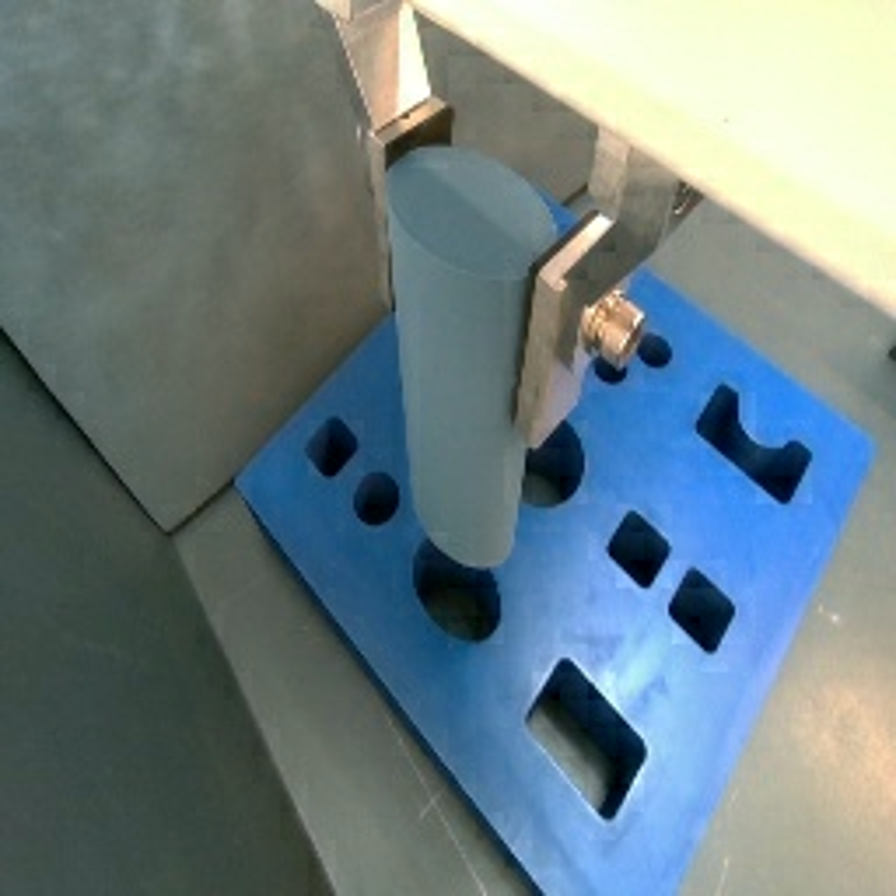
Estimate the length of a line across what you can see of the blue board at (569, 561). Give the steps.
Real size ~ 23.0 cm
Edges: (415, 725), (762, 359)
Apparent size = sqrt((762 - 415)**2 + (725 - 359)**2) = 504 px
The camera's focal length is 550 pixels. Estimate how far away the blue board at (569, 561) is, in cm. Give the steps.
Depth = focal length * real size / apparent size = 550 * 23.0 / 504 = 25.1 cm
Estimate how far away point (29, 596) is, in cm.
19.2
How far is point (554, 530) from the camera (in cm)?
25.8
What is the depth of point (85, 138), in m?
0.273
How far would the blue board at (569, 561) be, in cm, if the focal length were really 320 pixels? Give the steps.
Depth = focal length * real size / apparent size = 320 * 23.0 / 504 = 14.6 cm
